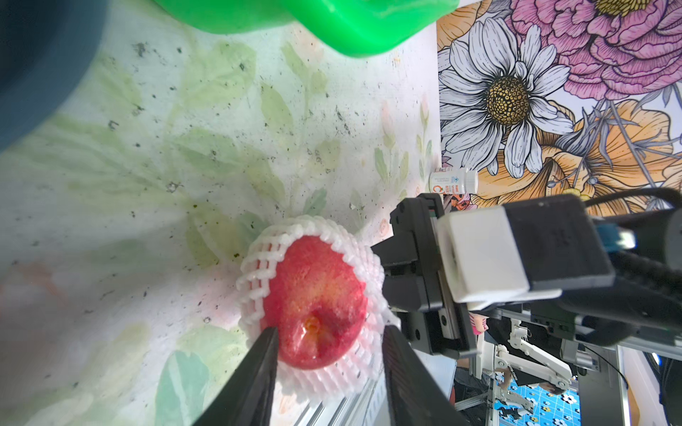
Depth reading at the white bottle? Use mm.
468 mm
